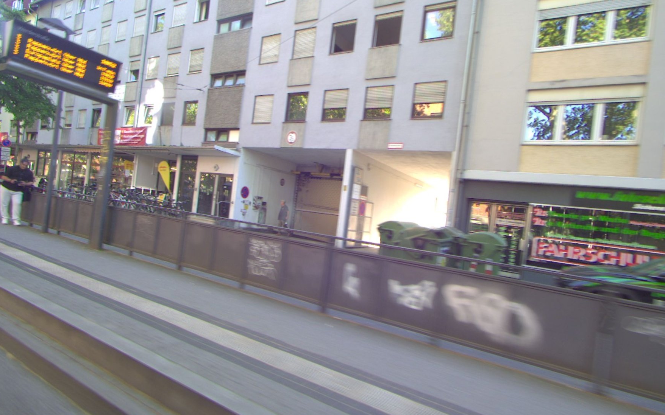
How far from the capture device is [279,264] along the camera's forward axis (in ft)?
16.6

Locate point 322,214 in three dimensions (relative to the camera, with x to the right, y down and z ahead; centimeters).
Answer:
(-67, 46, 2494)

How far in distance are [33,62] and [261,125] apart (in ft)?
39.0

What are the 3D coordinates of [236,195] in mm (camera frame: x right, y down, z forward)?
(-4729, -566, 18341)

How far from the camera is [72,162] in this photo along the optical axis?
2720 cm

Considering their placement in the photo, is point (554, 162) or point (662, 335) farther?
point (554, 162)

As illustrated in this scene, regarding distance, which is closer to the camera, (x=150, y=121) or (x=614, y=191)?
(x=614, y=191)

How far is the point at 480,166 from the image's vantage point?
1227 centimetres

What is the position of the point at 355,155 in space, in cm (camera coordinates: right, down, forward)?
(95, -205, 1533)

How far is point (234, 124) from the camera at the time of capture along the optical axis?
60.7 feet

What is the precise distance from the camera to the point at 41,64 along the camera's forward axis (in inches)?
240

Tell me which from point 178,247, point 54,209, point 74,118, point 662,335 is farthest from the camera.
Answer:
point 74,118

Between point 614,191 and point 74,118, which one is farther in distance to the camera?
point 74,118

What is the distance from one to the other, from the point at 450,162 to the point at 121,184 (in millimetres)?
19536

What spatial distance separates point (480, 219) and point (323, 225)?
12095mm

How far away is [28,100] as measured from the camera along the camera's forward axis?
22394mm

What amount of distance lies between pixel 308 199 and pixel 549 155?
1453 centimetres

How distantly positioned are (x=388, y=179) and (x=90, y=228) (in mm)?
13313

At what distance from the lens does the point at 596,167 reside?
35.3 ft

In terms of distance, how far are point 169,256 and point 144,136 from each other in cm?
1637

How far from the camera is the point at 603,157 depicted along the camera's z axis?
35.0ft

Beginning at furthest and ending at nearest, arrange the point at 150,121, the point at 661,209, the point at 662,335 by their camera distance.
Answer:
the point at 150,121
the point at 661,209
the point at 662,335

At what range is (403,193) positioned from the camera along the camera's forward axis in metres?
20.2
